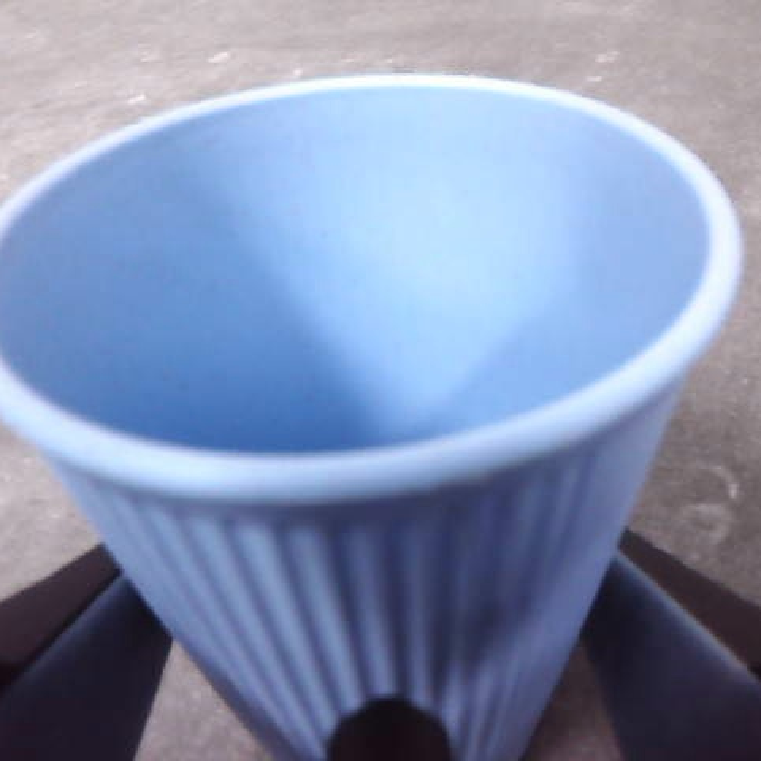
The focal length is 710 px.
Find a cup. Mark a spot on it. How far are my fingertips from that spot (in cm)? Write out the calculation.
Where the fingertips would meet: at (378, 516), depth ≈ 13.4 cm
Cup: at (346, 344), depth ≈ 12.5 cm
Forward = object depth − fingertip depth = 12.5 − 13.4 = -0.9 cm
Right of the fingertips ≈ -0.6 cm
Down from the fingertips ≈ -3.2 cm
Straight-line distance = √(forward² + right² + down²) = √((-0.9)² + (-0.6)² + (-3.2)²) = 3.4 cm
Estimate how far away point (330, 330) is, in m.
0.123
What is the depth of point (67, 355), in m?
0.087
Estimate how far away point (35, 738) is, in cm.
8.0
